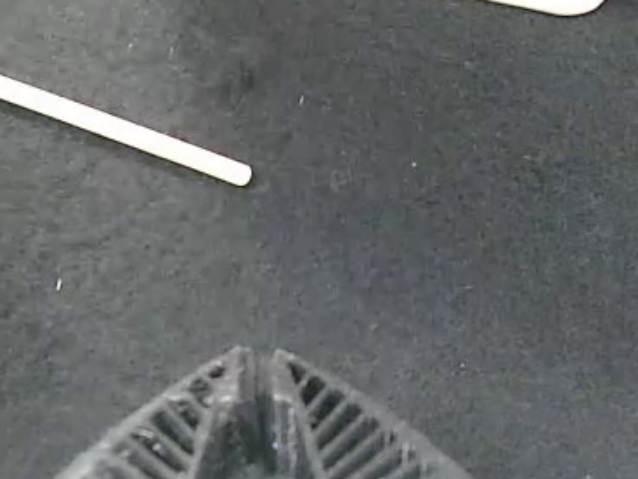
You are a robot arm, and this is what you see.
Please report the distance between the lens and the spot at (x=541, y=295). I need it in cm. roughly 20.6 cm
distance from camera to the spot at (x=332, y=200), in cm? roughly 20.7 cm
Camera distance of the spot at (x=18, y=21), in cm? roughly 21.3 cm
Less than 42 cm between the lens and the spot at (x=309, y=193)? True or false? true
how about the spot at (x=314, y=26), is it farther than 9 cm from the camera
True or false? true
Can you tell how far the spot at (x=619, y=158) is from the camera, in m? roughly 0.226 m
